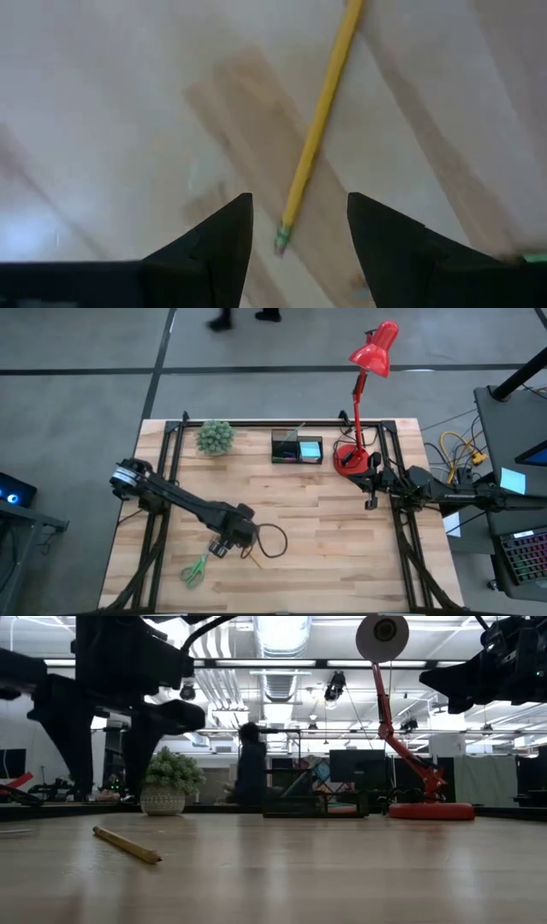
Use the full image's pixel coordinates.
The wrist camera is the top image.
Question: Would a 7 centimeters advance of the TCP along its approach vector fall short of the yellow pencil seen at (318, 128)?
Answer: no

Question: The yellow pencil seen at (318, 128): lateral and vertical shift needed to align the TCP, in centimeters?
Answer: 1.1 to the right; 2.1 up

